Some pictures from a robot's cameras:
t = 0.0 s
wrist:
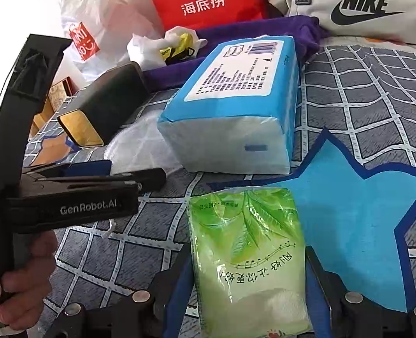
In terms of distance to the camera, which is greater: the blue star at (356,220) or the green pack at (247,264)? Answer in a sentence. The blue star is the farther one.
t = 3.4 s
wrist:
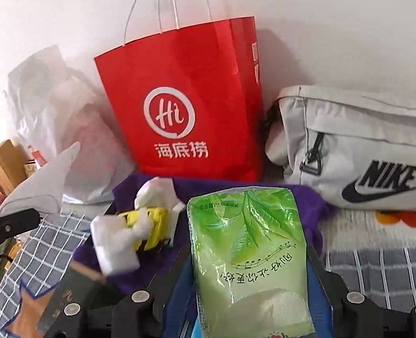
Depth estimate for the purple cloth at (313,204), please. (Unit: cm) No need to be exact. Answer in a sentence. I'd estimate 30 cm.
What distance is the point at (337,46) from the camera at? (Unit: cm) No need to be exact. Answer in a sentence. That's 31 cm.
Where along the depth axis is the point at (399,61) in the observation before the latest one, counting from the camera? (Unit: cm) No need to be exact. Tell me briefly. Somewhere near 24 cm.
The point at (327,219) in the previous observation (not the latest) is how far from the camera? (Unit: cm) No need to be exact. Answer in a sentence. The depth is 13 cm.
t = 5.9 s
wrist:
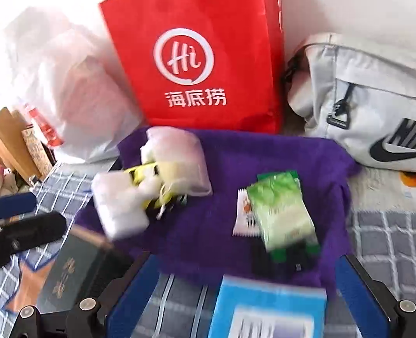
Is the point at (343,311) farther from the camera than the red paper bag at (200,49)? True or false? false
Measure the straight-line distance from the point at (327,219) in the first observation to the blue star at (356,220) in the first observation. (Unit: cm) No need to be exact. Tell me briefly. roughly 2 cm
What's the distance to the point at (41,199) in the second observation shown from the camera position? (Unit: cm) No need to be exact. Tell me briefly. Maybe 17 cm.
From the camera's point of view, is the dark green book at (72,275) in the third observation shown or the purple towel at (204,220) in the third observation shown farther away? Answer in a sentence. The purple towel is deeper.
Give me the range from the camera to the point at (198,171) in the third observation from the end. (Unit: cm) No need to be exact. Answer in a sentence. The point at (198,171) in the third observation from the end sits about 20 cm away.
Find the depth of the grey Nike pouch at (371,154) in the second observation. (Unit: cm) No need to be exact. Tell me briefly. 26 cm, roughly.
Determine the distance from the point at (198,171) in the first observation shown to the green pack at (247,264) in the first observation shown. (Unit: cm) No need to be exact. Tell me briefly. Looks like 11 cm.
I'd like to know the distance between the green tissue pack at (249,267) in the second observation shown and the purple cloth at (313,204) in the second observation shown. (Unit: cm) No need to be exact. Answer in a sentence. I get 24 cm.
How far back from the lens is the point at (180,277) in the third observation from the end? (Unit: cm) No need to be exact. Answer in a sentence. That's 9 cm.
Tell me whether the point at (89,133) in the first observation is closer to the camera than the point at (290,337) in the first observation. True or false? false
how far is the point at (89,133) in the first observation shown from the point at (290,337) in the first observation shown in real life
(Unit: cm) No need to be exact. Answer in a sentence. It comes to 30 cm.
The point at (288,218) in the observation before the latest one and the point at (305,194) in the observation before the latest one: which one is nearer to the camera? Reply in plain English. Looks like the point at (288,218) in the observation before the latest one.
